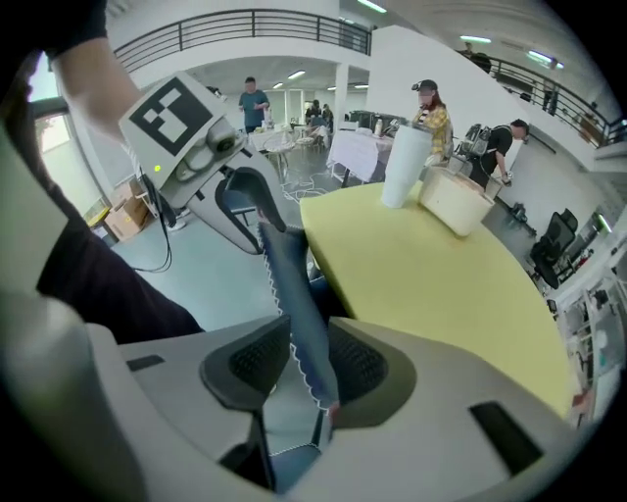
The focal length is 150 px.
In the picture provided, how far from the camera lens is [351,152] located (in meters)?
1.40

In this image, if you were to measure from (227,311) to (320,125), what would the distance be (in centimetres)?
421.4

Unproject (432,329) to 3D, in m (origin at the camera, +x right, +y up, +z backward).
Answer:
(0.212, -0.149, -0.193)

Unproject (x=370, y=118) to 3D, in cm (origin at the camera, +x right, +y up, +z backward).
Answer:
(146.8, 311.1, -282.3)

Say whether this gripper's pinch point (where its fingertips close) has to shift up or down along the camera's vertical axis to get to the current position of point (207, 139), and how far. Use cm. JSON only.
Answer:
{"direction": "up", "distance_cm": 16.3}

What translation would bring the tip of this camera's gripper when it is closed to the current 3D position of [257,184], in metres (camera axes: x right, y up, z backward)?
(-0.061, 0.128, -0.065)

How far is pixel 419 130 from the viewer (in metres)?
0.24

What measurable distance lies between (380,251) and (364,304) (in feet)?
0.43

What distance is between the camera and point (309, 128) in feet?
10.93

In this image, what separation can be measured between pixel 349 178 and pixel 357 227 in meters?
2.10

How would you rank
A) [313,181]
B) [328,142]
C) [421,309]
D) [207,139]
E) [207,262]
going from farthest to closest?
[328,142]
[313,181]
[207,262]
[421,309]
[207,139]

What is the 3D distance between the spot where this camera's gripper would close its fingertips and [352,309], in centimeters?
15.4

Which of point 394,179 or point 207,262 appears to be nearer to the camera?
point 394,179

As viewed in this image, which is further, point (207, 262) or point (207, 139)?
point (207, 262)

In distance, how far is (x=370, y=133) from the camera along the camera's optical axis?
1412mm

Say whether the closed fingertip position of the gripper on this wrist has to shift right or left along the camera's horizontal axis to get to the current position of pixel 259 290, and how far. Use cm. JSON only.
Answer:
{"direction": "left", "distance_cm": 38.4}

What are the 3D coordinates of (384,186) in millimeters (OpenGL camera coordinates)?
(223, 175, -404)

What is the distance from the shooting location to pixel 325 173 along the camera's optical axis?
2.42 meters

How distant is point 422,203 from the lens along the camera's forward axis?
403 millimetres

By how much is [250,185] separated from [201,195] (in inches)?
2.54

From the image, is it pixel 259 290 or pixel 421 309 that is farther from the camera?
pixel 259 290

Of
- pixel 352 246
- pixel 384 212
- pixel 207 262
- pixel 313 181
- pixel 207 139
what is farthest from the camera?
pixel 313 181

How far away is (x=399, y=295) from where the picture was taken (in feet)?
0.79

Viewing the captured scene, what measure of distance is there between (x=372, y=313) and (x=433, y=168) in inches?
17.61

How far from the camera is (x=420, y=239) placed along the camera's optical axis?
332 millimetres

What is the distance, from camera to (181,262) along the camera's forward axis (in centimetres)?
119.2

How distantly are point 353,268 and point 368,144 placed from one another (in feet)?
4.48
